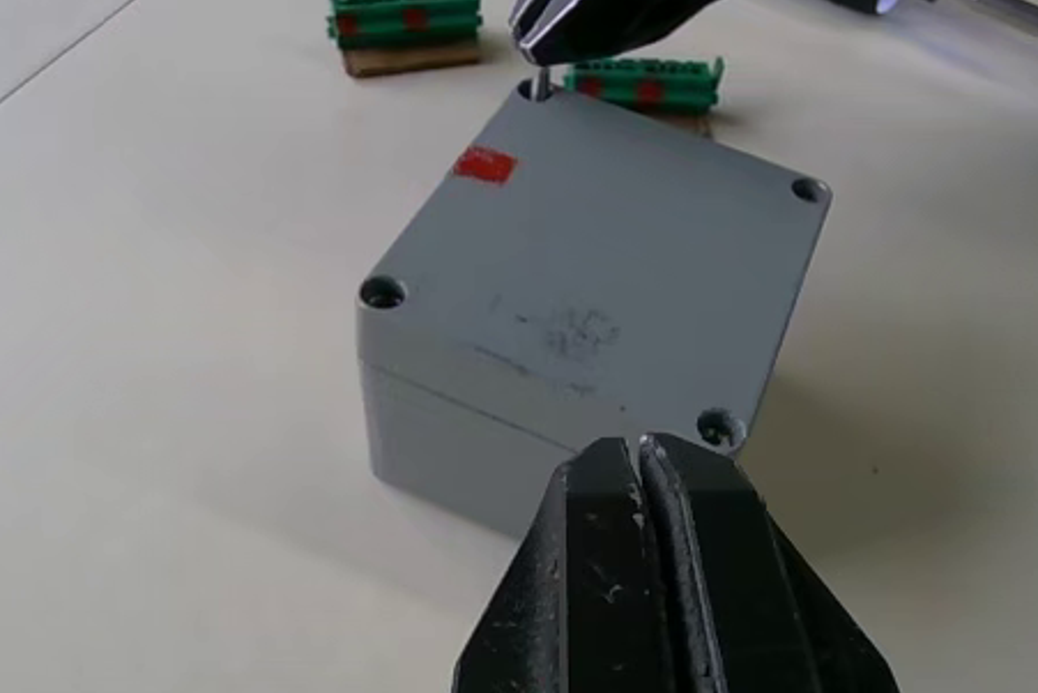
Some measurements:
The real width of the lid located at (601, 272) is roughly 7 centimetres.
